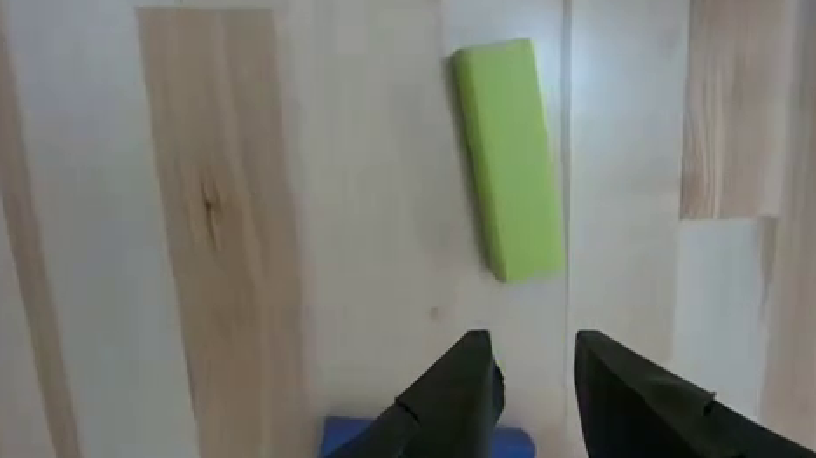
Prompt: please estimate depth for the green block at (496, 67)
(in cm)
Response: It's roughly 17.5 cm from the lens.

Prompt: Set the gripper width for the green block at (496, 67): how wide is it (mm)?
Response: About 25 mm, judging by the image.

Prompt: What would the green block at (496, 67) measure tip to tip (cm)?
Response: I'd put the green block at (496, 67) at 7.7 cm.

